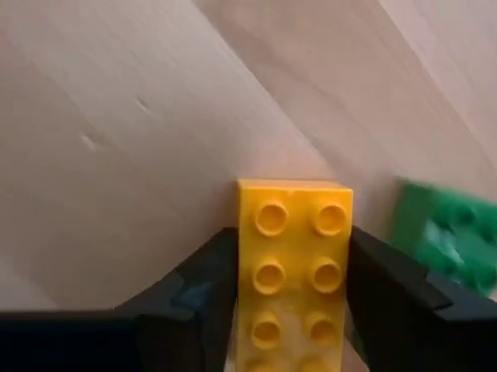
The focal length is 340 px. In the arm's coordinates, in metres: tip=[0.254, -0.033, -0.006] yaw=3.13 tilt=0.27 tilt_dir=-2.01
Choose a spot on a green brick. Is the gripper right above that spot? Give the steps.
Green brick: pixel (454, 240)
Going straight down, the gripper lands at: (293, 243)
Offset right in the image ≈ 0.046 m
Offset up in the image ≈ 0.005 m
Image right, in the arm's axes = (cos(yaw), sin(yaw)) = (cos(3.13), sin(3.13)) = (-1.000, 0.012)
Image up, in the arm's axes = (-sin(yaw), cos(yaw)) = (-0.012, -1.000)
Move = offset right × image right + offset up × image up = 0.046 × (-1.000, 0.012) + 0.005 × (-0.012, -1.000) = (-0.046, -0.004) m
Target = tip + move = (0.254, -0.033) + (-0.046, -0.004) = (0.208, -0.037) m
Length of the move = √((-0.046)² + (-0.004)²) = 0.046 m
Lined up (within 0.02 m)? 0.046 ≥ 0.02, so no
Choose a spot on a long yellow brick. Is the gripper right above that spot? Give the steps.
Long yellow brick: pixel (292, 271)
Going straight down, the gripper lands at: (293, 243)
Offset right in the image ≈ -0.004 m
Offset up in the image ≈ -0.003 m
Image right, in the arm's axes = (cos(yaw), sin(yaw)) = (cos(3.13), sin(3.13)) = (-1.000, 0.012)
Image up, in the arm's axes = (-sin(yaw), cos(yaw)) = (-0.012, -1.000)
Move = offset right × image right + offset up × image up = -0.004 × (-1.000, 0.012) + (-0.003) × (-0.012, -1.000) = (0.004, 0.003) m
Target = tip + move = (0.254, -0.033) + (0.004, 0.003) = (0.258, -0.030) m
Length of the move = √(0.004² + 0.003²) = 0.005 m
Lined up (within 0.02 m)? 0.005 < 0.02, so yes
